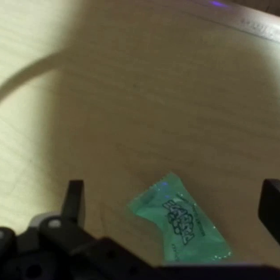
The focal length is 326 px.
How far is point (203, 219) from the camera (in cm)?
18.5
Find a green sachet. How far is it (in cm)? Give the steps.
Pixel: (187, 221)
Edge pixels: (162, 241), (203, 211)
Size in pixels = √((203 - 162)² + (241 - 211)²) = 51 px
Physical size ≈ 2.9 cm
Distance from the camera = focal length × physical size / size in pixels = 326 × 2.9 / 51 = 18.5 cm
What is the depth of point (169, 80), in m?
0.214
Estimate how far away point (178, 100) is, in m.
0.210
